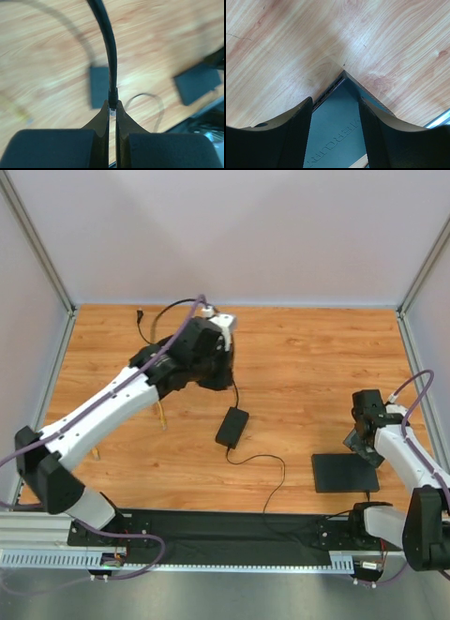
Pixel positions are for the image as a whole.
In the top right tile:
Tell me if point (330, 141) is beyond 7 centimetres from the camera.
Yes
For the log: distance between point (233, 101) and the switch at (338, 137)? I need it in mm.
Around 137 millimetres
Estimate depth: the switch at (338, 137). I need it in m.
Around 0.169 metres
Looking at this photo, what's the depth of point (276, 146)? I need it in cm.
Around 6.3 centimetres
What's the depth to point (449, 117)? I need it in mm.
Around 205 millimetres
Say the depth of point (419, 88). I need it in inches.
Around 7.1 inches
